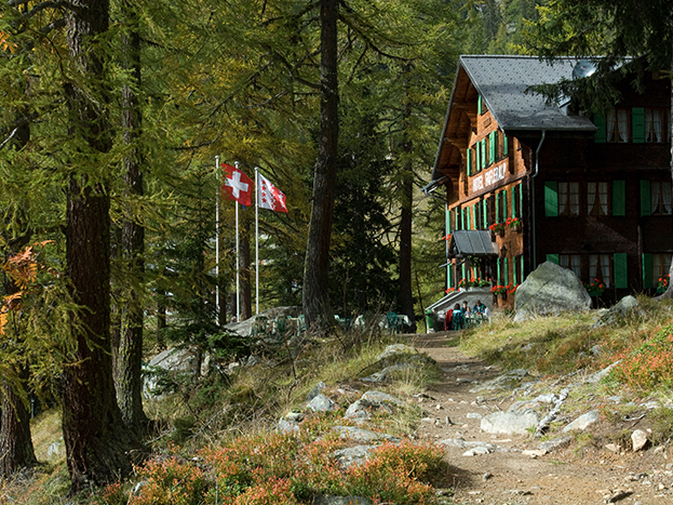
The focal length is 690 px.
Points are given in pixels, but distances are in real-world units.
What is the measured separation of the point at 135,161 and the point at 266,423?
3.51m

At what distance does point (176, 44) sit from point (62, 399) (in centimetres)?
597

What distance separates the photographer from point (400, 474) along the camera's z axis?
222 inches

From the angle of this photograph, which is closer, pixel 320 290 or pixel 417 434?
pixel 417 434

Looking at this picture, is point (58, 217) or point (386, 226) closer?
point (58, 217)

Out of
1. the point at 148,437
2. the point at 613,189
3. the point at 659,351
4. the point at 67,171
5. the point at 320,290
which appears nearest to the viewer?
the point at 67,171

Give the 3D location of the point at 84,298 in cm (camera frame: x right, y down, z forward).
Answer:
(-267, 49, 741)

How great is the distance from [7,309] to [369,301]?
24936mm

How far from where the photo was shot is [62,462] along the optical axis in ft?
40.7

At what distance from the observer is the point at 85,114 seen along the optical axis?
735 cm

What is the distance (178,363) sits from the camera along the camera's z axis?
12.9 meters

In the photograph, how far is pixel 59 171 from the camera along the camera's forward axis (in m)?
6.54

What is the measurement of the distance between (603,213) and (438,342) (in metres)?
8.86

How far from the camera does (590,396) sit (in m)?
7.74

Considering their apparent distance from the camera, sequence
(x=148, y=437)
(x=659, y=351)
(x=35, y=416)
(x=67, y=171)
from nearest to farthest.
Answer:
1. (x=67, y=171)
2. (x=659, y=351)
3. (x=148, y=437)
4. (x=35, y=416)

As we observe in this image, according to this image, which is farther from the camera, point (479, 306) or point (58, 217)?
point (479, 306)

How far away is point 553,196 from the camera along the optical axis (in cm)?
2257

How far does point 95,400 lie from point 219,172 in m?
3.23

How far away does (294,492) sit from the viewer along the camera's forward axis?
18.1 ft

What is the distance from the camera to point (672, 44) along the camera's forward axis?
636 inches

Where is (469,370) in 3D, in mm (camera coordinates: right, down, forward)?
(2303, 2040, 11930)

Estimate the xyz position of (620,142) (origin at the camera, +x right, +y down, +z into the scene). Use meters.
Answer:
(9.36, -3.63, 22.57)

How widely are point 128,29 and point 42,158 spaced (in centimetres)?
177
